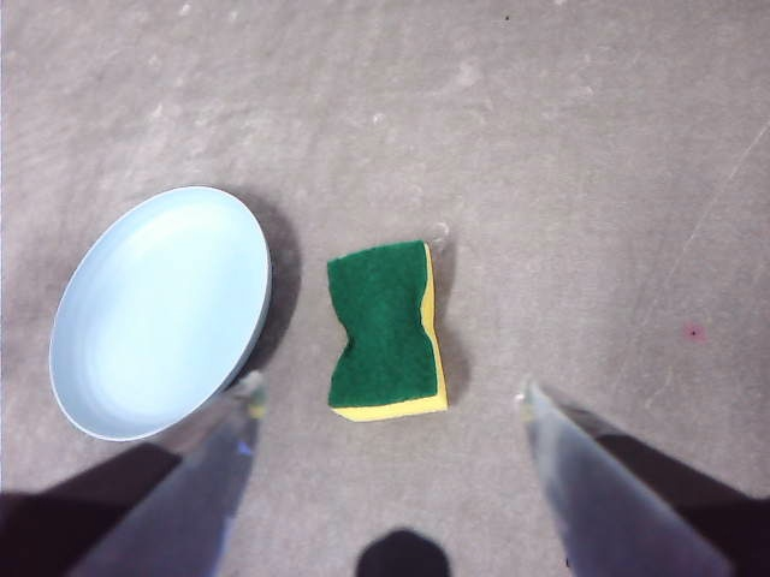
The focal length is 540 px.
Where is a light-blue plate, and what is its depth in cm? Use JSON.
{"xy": [159, 321], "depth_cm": 42.8}
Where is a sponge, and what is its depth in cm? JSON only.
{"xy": [389, 373], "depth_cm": 30.4}
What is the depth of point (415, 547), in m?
0.296
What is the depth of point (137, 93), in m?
0.572
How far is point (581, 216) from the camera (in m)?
0.332
